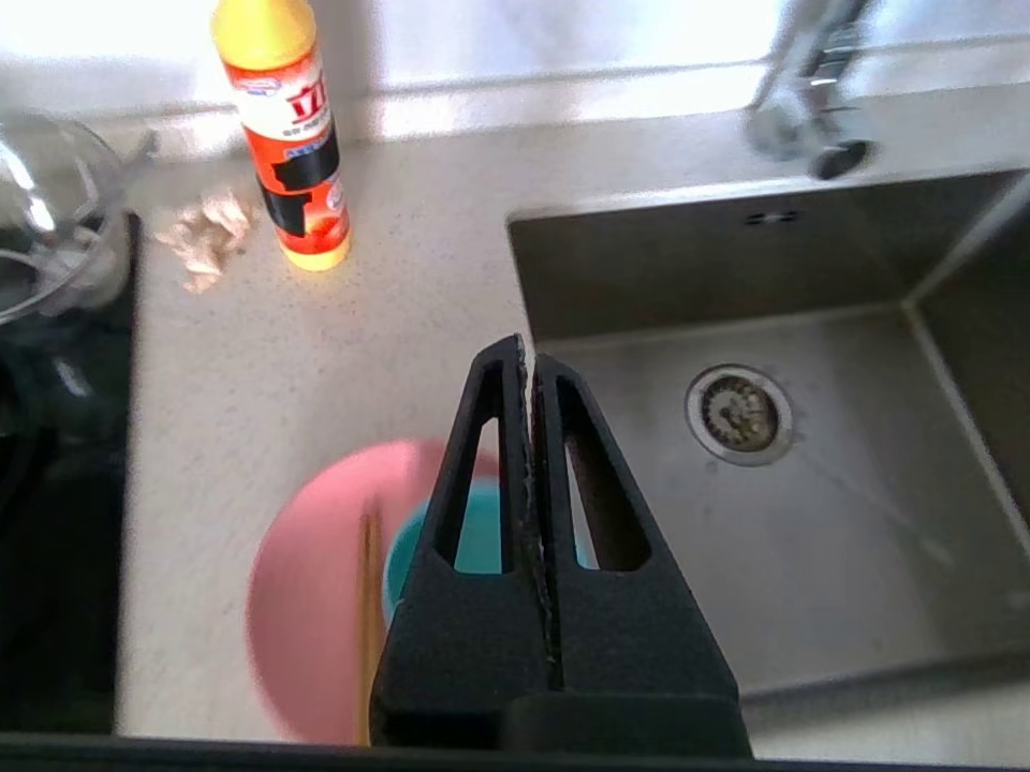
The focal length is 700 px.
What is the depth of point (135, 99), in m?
0.539
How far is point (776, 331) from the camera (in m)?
0.788
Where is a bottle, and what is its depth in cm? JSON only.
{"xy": [287, 98], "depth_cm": 37.7}
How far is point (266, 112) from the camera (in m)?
0.383
